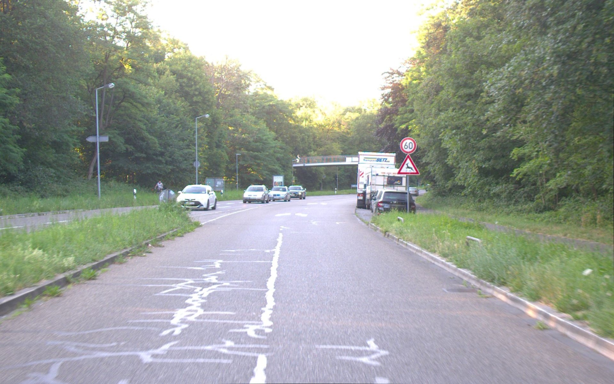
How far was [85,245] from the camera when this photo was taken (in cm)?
2037

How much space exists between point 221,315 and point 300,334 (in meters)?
1.90

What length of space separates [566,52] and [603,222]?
54.0 feet

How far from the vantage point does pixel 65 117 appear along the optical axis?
70.2 metres

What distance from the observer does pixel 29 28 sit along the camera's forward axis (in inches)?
2635

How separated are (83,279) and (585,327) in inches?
327

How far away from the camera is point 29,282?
47.7 feet

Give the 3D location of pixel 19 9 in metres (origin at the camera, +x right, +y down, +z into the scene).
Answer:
(-18.36, -11.39, 70.37)

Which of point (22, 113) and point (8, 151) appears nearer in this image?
point (8, 151)

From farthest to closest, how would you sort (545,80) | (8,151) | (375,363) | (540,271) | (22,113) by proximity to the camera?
(22,113), (8,151), (545,80), (540,271), (375,363)

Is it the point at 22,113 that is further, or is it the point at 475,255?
the point at 22,113

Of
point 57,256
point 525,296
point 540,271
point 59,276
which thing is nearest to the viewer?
point 525,296

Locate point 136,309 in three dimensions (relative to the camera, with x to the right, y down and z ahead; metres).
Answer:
(-2.07, 1.48, 13.50)

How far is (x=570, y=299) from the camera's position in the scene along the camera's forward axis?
1226 centimetres

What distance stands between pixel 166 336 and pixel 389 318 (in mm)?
2894

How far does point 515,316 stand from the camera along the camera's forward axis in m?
13.0

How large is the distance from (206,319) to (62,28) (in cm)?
5731

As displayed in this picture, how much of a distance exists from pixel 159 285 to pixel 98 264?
122 centimetres

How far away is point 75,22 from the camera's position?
69.0m

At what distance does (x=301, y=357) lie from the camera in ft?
32.3

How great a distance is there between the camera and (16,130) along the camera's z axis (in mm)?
62203

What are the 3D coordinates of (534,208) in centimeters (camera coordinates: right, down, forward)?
(978, 85, 4672)

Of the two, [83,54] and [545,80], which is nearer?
[545,80]
